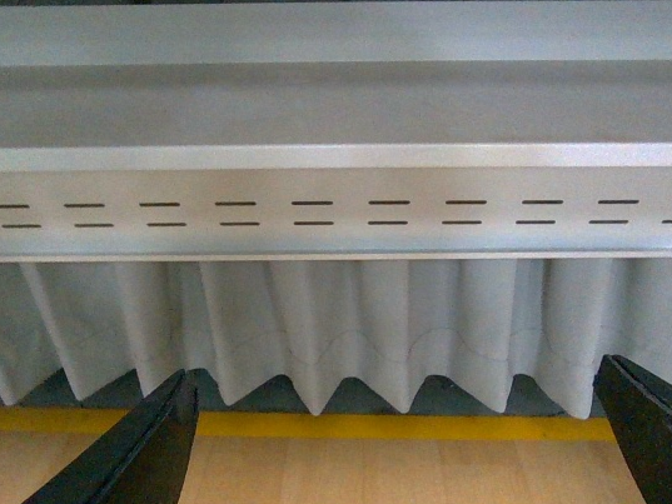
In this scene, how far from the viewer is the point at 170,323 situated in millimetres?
790

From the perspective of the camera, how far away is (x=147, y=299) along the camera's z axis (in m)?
0.743

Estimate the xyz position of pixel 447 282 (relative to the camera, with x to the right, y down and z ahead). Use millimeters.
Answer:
(168, 45, 751)

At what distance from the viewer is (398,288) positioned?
0.706 m

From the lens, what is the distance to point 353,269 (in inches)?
28.95

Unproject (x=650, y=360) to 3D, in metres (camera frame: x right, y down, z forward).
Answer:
(0.467, 0.162, 0.731)

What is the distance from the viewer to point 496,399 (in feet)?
2.497

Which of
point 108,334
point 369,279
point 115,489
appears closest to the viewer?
point 115,489

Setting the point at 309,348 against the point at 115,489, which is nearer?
the point at 115,489

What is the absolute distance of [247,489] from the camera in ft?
2.346

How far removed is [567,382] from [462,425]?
17.4 centimetres

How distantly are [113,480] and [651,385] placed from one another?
0.287 ft

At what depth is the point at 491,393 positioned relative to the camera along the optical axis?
0.764 metres

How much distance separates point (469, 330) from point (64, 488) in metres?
0.722

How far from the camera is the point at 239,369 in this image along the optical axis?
800 mm

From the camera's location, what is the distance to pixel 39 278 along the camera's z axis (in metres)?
0.743

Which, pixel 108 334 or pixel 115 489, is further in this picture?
pixel 108 334

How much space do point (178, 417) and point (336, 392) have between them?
0.763 metres

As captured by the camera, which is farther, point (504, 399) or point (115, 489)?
point (504, 399)

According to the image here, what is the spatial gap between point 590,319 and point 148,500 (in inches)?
28.82

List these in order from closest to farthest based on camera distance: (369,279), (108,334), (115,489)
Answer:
1. (115,489)
2. (369,279)
3. (108,334)

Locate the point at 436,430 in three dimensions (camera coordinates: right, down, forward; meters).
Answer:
(0.159, 0.284, 0.782)

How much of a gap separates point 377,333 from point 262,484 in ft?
0.913
